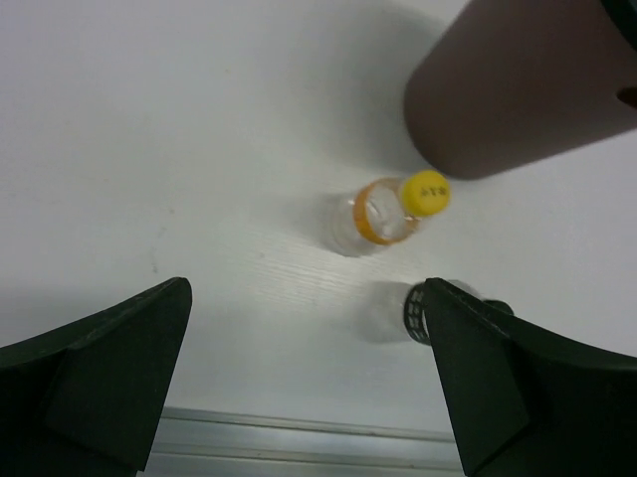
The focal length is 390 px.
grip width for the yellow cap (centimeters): 4
